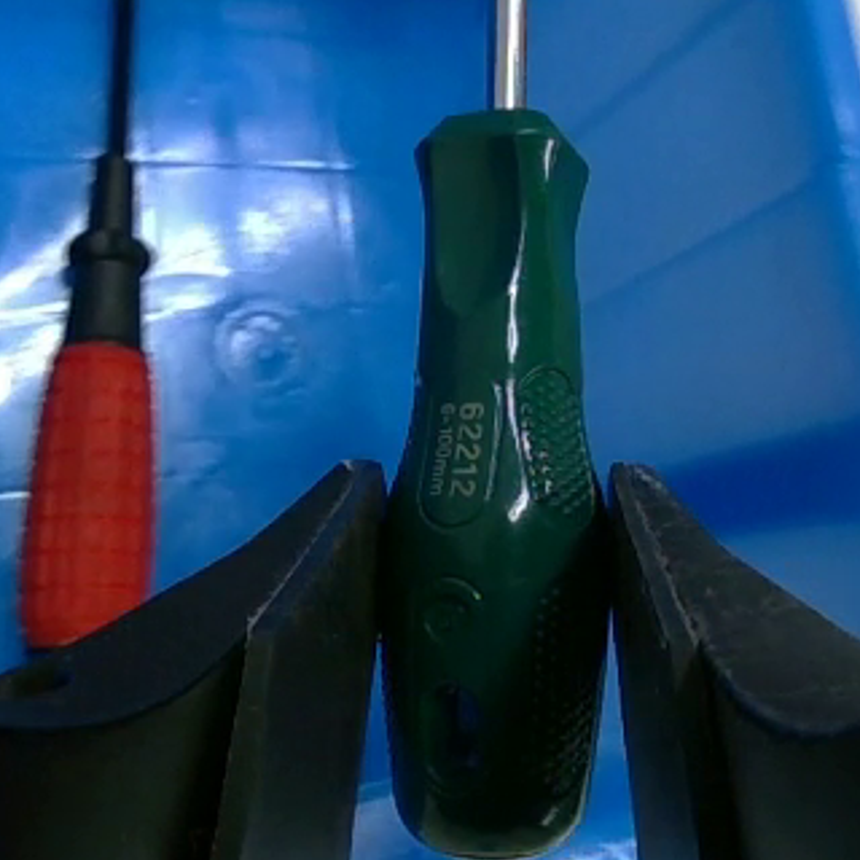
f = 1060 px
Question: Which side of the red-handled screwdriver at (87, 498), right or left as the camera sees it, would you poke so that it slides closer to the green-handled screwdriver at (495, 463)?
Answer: left

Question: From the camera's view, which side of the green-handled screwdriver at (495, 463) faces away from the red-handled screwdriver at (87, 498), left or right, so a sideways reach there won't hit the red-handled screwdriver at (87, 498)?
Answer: right

